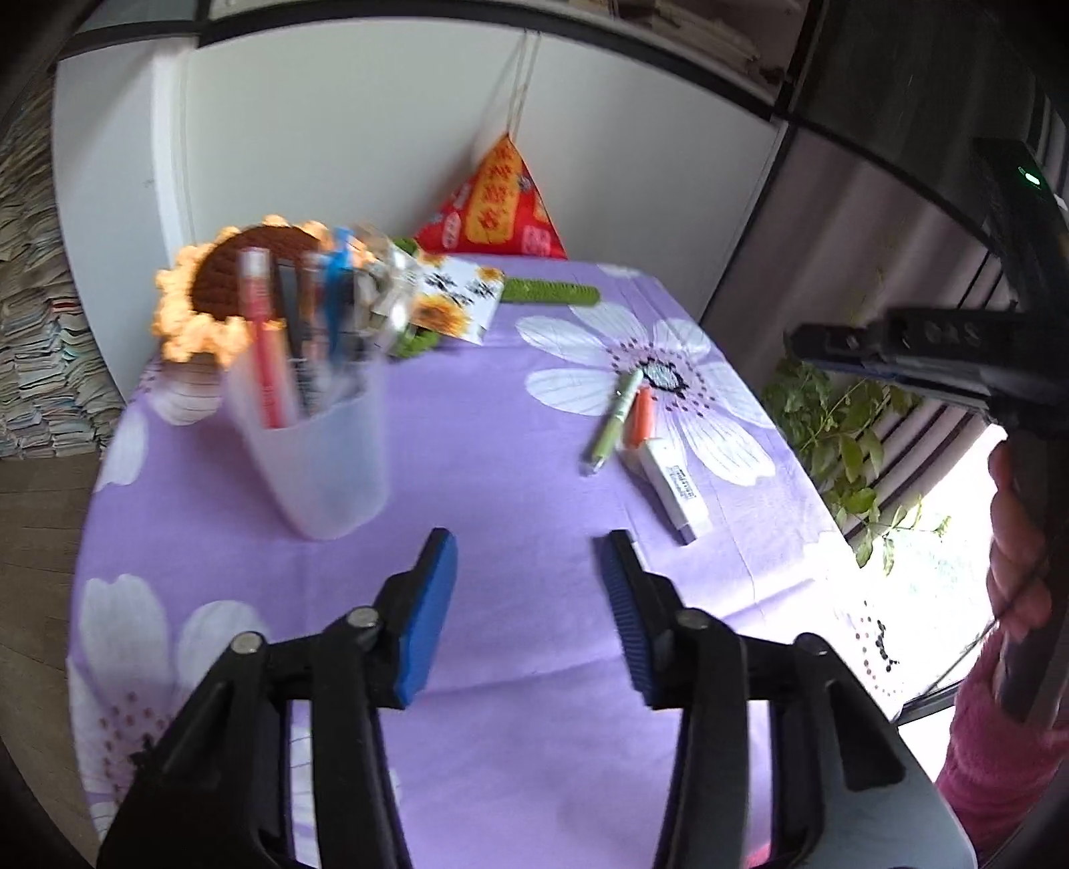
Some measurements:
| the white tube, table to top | 2 cm |
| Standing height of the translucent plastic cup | 9 cm |
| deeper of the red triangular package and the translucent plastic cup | the red triangular package |
